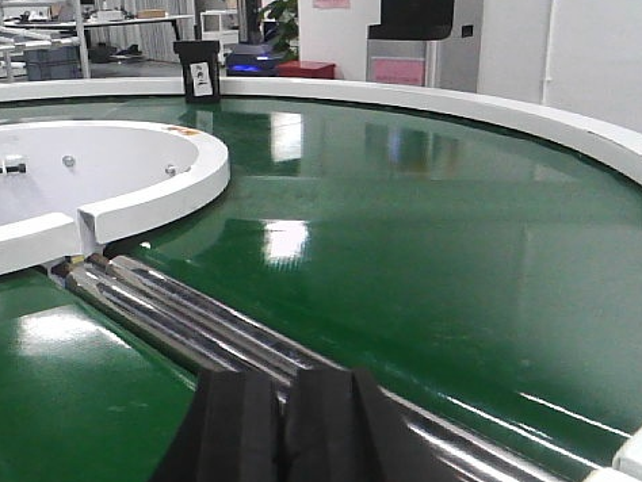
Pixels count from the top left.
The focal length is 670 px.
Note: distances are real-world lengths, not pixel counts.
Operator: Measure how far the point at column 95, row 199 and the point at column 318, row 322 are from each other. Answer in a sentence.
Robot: The point at column 95, row 199 and the point at column 318, row 322 sit about 712 mm from each other.
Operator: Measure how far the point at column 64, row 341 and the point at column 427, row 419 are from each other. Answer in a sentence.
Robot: The point at column 64, row 341 and the point at column 427, row 419 sit about 265 mm from each other.
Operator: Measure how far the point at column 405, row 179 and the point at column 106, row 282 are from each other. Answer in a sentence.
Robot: The point at column 405, row 179 and the point at column 106, row 282 sit about 438 mm from each other.
